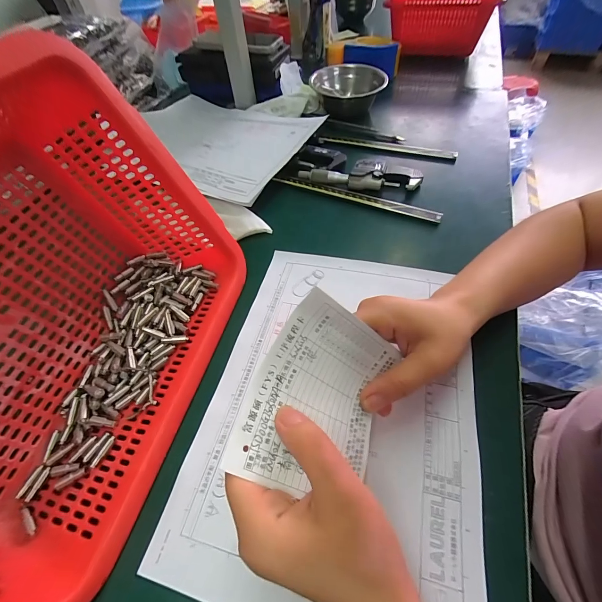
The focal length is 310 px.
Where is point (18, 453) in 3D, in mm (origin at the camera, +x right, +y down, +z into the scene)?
(-214, 115, 235)

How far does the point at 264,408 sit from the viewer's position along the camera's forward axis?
17.4cm

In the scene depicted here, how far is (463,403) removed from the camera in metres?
0.248

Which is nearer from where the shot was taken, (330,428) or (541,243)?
(330,428)

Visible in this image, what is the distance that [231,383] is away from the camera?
276mm

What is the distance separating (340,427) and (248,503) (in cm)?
7.2

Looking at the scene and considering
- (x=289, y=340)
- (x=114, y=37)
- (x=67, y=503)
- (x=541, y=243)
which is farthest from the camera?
(x=114, y=37)

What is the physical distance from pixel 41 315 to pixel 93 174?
0.126 meters

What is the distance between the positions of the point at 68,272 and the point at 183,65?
48.3 cm

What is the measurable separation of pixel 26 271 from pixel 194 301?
0.131m

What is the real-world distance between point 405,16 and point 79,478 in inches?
33.85

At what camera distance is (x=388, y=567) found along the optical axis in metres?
0.139

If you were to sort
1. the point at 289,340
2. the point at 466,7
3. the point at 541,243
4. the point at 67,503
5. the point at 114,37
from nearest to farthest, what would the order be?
the point at 289,340
the point at 67,503
the point at 541,243
the point at 114,37
the point at 466,7

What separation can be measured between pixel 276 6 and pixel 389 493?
3.733 ft

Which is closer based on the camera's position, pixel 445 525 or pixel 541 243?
pixel 445 525

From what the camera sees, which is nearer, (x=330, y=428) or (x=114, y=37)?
(x=330, y=428)

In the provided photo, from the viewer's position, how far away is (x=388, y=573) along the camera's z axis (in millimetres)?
138

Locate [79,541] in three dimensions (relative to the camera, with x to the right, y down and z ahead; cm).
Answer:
(-14.6, 15.9, 20.5)

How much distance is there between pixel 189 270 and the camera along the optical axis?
0.328 meters

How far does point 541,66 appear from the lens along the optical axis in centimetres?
191.5

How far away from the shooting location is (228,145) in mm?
476

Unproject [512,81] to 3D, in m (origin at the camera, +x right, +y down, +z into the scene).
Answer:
(1.155, -1.202, 1.701)

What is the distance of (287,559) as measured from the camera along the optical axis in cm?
13.8
